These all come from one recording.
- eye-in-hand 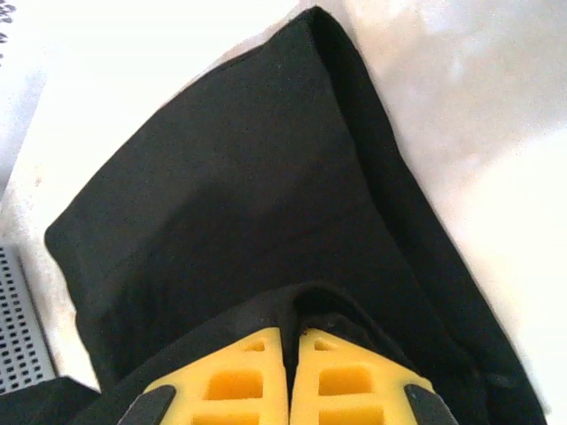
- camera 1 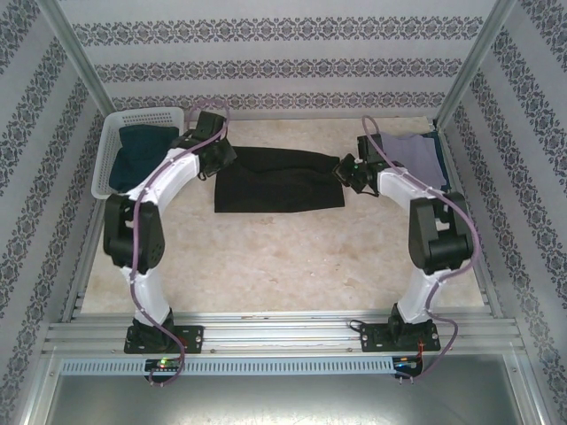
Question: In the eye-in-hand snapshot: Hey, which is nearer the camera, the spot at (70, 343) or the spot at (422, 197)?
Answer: spot at (422, 197)

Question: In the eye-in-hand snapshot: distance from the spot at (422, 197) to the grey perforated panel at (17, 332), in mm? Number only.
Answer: 535

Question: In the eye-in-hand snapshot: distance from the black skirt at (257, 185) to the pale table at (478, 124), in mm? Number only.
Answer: 107

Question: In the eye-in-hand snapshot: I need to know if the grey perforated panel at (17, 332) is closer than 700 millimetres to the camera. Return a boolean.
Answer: true

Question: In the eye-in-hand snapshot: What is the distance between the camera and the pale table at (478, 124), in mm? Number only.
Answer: 128

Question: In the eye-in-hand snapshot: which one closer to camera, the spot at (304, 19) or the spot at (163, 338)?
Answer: spot at (304, 19)

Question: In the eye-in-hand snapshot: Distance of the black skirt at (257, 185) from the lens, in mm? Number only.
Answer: 189

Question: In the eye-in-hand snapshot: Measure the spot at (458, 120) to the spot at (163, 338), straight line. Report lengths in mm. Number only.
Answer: 238

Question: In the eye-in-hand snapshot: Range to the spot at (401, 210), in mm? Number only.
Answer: 146

